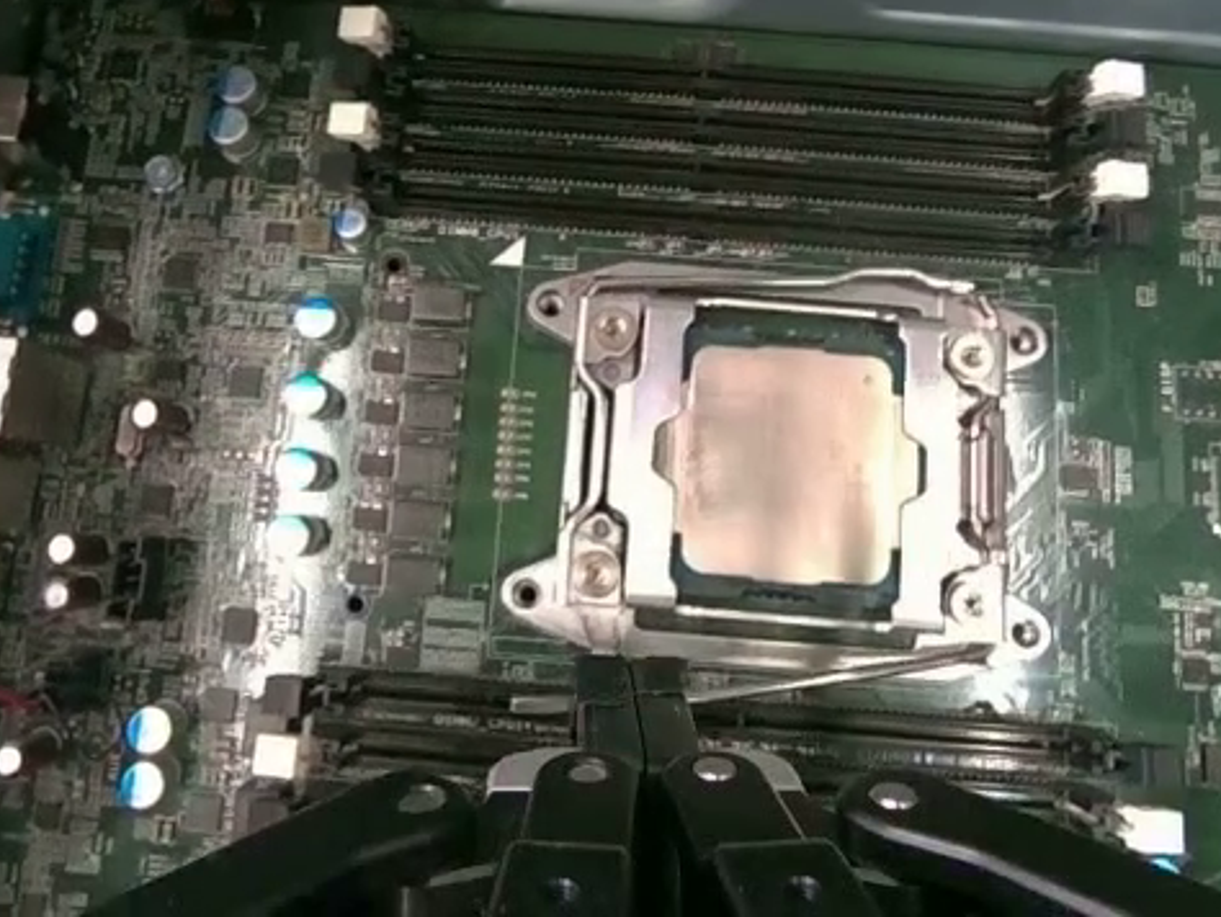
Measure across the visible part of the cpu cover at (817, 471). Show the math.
True size ~ 8.2 cm
Edges: (568, 465), (1003, 477)
Apparent size = sqrt((1003 - 568)**2 + (477 - 465)**2) = 435 px
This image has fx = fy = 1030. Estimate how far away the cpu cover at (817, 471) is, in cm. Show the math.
Depth = focal length * true size / apparent size = 1030 * 8.2 / 435 = 19.4 cm
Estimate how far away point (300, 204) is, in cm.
20.8
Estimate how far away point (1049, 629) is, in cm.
19.0
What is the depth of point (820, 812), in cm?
11.1
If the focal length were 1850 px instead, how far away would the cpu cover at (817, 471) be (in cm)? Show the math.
Depth = focal length * true size / apparent size = 1850 * 8.2 / 435 = 34.9 cm
